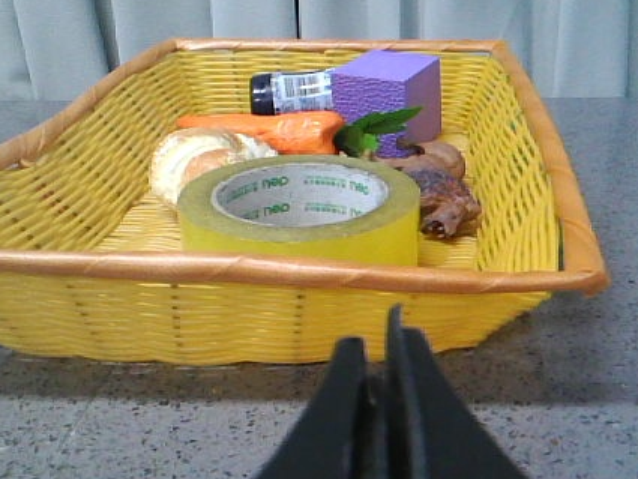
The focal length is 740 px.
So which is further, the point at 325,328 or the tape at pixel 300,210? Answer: the tape at pixel 300,210
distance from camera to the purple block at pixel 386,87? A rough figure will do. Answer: ~50 centimetres
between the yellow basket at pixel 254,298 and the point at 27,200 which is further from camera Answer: the point at 27,200
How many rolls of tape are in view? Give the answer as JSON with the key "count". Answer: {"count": 1}
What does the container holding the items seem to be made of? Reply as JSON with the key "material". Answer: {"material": "woven plastic or wicker"}
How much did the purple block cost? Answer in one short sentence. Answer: The photo doesn't show what the purple block cost, so I can't tell.
